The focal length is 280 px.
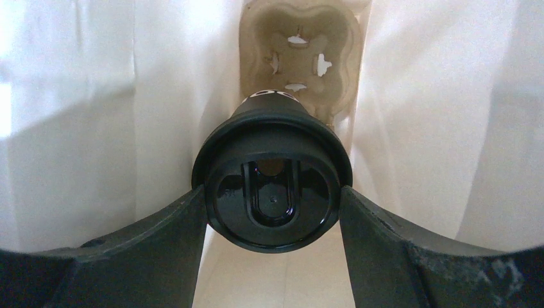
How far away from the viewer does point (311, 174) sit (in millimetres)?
136

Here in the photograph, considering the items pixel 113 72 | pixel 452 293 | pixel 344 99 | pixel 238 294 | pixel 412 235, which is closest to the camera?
pixel 452 293

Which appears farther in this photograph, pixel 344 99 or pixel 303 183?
pixel 344 99

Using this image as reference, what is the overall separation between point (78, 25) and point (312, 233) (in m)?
0.227

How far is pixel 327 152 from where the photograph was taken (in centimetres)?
14.1

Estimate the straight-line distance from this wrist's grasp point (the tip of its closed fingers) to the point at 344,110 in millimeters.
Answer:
146

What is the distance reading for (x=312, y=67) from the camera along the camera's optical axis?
244mm

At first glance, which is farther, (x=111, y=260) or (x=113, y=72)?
(x=113, y=72)

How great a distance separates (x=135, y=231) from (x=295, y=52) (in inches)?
7.84

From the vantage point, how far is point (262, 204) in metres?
0.145

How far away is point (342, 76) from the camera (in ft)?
0.817

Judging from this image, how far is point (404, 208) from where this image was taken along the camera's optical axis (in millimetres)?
264

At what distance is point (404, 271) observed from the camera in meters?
0.072

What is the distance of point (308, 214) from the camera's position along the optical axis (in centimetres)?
14.5

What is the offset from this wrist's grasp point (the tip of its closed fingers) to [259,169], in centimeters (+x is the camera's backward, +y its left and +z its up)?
(1.2, 0.7, 1.2)

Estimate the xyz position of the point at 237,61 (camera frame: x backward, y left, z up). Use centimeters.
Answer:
(-24.0, 3.3, 8.2)

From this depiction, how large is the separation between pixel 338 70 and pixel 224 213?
16.9 cm

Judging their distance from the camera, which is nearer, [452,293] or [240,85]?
[452,293]

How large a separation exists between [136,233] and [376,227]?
0.250ft

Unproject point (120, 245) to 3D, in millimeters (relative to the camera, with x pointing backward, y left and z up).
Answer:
(-72, 40, -23)

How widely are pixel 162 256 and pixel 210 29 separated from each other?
189 millimetres

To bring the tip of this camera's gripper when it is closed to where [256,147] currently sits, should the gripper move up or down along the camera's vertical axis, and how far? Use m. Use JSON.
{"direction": "up", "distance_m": 0.023}

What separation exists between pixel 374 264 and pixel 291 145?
0.060 meters

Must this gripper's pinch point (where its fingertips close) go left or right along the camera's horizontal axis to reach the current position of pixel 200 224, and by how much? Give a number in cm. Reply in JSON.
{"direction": "left", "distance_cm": 3.4}

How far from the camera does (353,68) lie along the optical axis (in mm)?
248

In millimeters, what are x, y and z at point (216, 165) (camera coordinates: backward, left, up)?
(-133, 28, -4)

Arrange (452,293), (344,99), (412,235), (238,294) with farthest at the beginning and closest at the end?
(238,294) → (344,99) → (412,235) → (452,293)
